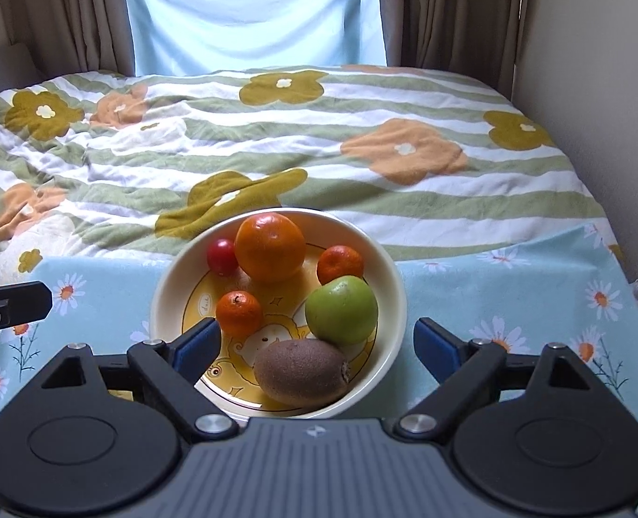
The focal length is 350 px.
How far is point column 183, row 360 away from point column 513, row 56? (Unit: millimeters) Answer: ~1474 mm
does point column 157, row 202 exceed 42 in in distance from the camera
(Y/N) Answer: N.
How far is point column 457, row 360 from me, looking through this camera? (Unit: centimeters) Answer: Close to 9.8 cm.
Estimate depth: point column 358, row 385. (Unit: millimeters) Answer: 220 mm, roughly.
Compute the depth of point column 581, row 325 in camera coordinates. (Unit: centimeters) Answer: Around 26.4 cm.
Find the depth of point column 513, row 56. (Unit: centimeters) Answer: The depth is 103.2 cm.
